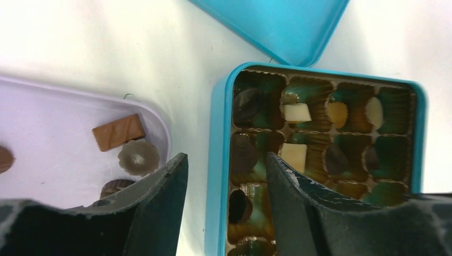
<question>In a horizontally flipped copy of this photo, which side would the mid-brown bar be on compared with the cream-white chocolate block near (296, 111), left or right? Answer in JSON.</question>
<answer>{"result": "right"}</answer>
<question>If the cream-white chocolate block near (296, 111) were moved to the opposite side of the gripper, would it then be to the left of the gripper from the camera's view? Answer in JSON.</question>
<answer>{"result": "yes"}</answer>
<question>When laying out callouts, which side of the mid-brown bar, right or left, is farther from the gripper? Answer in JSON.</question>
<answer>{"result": "left"}</answer>
